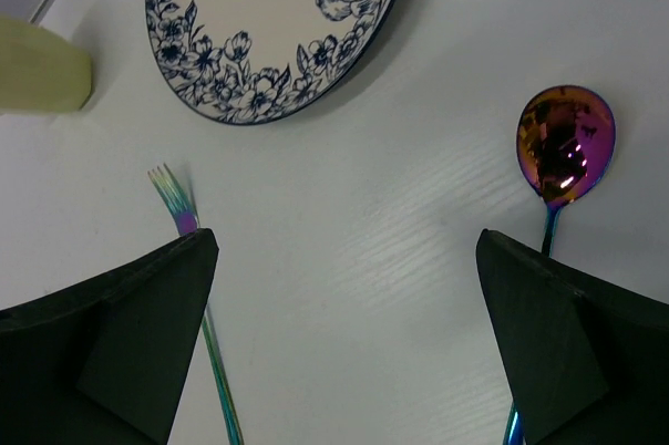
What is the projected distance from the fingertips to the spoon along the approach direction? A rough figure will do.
approximately 51 millimeters
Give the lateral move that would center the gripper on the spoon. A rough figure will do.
right by 94 millimeters
